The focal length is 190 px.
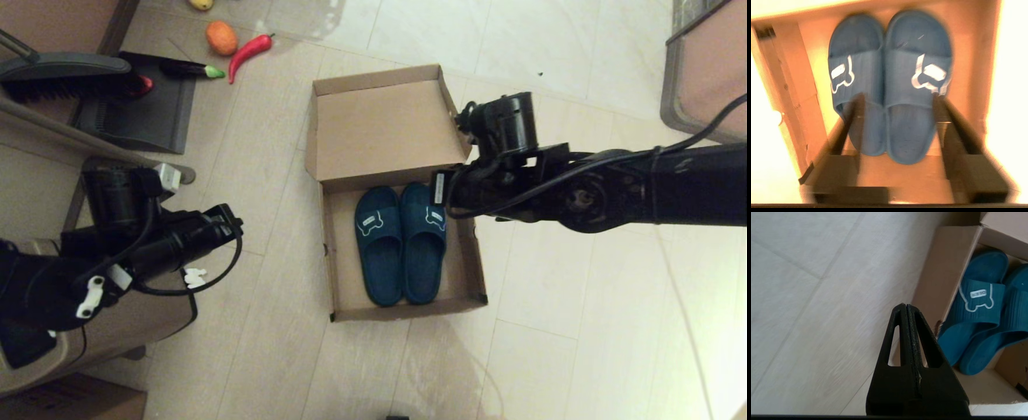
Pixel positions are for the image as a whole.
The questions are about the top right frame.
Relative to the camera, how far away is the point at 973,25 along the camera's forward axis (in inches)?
13.49

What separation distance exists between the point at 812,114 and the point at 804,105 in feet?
0.125

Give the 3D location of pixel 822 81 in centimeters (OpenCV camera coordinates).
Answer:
(-16.0, -5.4, 44.2)

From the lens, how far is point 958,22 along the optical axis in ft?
1.132

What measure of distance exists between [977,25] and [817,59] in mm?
338

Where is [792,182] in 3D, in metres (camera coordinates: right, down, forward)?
(-0.324, 0.262, 0.609)

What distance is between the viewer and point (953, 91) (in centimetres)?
39.4

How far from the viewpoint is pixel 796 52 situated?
1.251 feet

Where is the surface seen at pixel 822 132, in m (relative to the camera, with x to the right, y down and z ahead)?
(-0.171, 0.072, 0.468)

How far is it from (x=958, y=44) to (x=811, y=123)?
1.170 feet

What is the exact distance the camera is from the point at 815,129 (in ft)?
1.442

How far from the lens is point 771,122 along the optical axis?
524mm

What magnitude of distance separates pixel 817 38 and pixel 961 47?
30.1 centimetres

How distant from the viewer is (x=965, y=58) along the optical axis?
1.206 feet

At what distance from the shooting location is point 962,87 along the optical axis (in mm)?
390

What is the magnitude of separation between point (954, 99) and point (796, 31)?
365 millimetres

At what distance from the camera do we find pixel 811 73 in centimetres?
43.2
